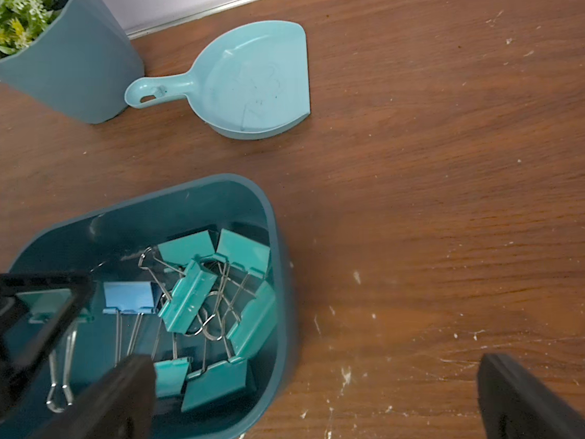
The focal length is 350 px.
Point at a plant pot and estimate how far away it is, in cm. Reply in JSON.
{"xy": [74, 70], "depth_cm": 36.9}
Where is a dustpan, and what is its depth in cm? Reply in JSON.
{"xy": [245, 83], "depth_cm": 40.3}
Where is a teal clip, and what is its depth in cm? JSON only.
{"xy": [189, 294], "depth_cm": 29.3}
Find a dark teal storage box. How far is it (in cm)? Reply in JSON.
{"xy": [217, 203], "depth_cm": 30.0}
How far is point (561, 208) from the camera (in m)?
0.267
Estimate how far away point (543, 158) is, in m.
0.286
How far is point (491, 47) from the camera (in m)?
0.345
